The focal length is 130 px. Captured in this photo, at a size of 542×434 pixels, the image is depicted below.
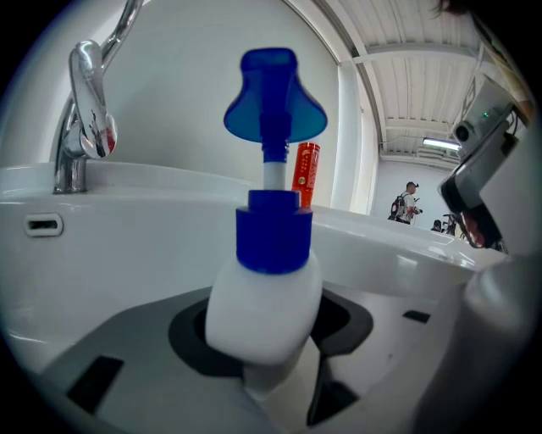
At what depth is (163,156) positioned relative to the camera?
251mm

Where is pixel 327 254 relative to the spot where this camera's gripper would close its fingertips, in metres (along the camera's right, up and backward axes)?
(0.066, 0.005, -0.045)

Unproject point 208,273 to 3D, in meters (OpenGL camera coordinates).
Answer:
(-0.073, -0.066, -0.136)

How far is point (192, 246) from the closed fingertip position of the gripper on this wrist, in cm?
9.6

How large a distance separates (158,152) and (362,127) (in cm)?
265.8

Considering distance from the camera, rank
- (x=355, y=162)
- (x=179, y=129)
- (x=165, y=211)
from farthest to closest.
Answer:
(x=355, y=162) → (x=179, y=129) → (x=165, y=211)

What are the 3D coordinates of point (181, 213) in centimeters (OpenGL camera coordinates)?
(-9.2, 0.5, -11.7)

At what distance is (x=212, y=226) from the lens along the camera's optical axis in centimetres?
14.1

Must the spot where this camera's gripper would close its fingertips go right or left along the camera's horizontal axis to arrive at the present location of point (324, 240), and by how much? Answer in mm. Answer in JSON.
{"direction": "right", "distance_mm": 64}

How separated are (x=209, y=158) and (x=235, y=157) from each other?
87mm

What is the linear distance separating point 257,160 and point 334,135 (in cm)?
97.0

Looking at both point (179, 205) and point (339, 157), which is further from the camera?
point (339, 157)

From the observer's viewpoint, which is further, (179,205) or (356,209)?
(356,209)

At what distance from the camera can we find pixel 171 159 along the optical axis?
267 millimetres

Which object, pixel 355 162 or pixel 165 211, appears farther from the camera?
pixel 355 162

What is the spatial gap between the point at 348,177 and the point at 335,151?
0.887ft

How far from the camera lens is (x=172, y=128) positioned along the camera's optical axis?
245mm

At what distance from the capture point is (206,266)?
0.134 m

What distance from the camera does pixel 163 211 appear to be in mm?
104

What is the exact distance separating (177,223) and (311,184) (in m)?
0.282

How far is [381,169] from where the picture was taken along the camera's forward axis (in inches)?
109.00

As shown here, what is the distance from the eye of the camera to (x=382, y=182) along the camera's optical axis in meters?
2.788

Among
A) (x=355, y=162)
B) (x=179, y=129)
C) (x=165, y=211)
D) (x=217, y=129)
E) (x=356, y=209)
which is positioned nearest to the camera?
(x=165, y=211)

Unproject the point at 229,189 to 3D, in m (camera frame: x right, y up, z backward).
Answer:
(-0.081, 0.056, -0.242)

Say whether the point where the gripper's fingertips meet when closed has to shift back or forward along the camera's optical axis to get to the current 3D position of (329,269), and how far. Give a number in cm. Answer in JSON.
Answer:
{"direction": "forward", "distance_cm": 4.0}

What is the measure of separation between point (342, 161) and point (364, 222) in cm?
103.0

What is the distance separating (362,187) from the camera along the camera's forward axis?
1.739 metres
